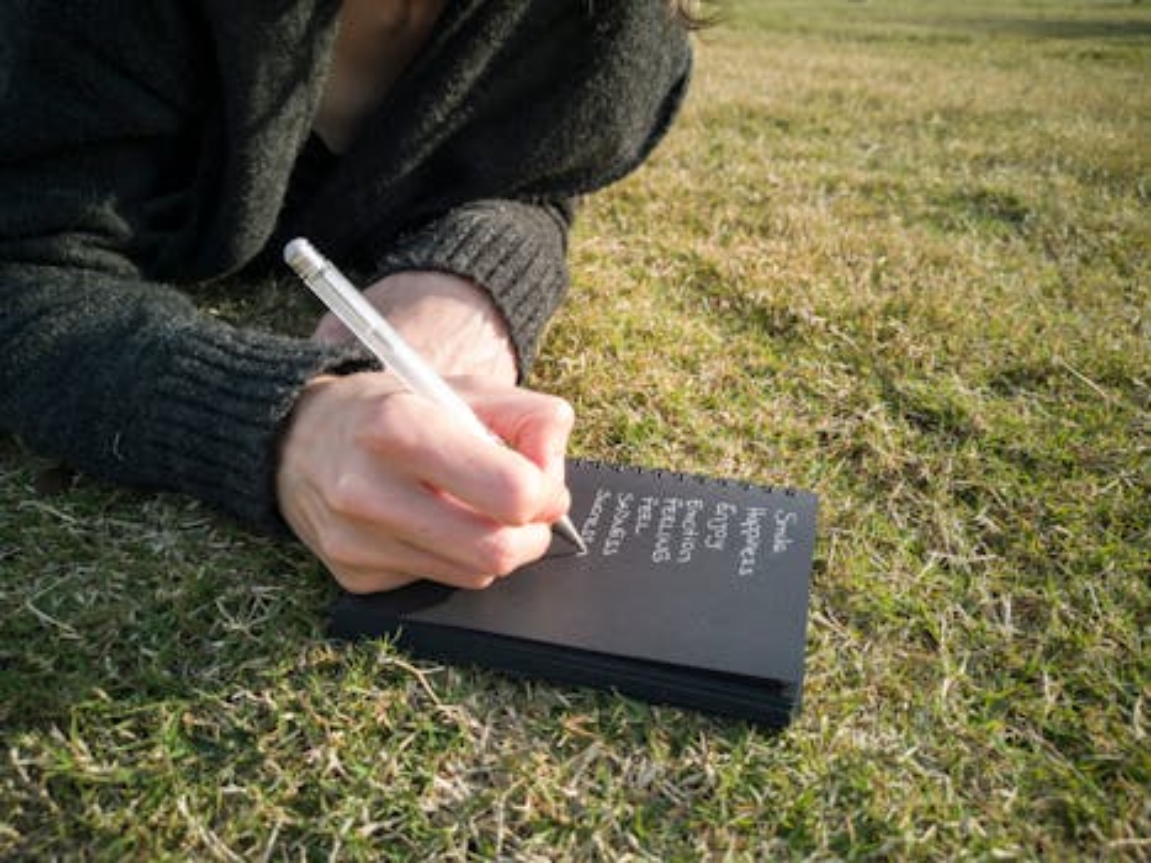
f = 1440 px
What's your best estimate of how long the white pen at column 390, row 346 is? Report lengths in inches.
5.5 inches

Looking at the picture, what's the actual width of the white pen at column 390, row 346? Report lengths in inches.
0.4 inches

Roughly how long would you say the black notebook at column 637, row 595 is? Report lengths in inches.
6.2 inches

